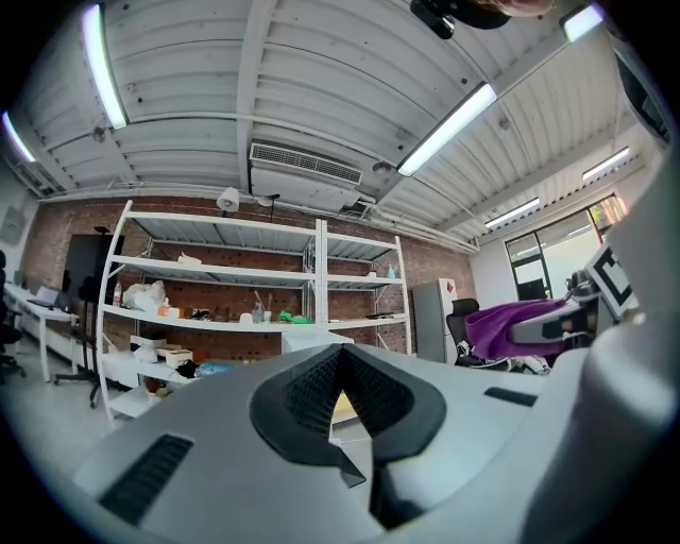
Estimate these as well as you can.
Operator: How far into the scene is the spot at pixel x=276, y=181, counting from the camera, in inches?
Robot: Looks like 65.4 inches.
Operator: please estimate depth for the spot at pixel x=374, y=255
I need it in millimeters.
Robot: Maybe 2210 millimeters.
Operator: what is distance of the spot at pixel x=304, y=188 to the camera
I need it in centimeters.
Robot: About 182.9 centimeters from the camera.
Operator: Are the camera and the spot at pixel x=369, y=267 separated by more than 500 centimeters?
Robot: no
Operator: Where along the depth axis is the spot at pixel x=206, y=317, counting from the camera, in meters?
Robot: Roughly 0.988 meters.
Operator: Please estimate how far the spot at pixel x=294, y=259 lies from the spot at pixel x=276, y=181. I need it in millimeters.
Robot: The distance is about 982 millimeters.
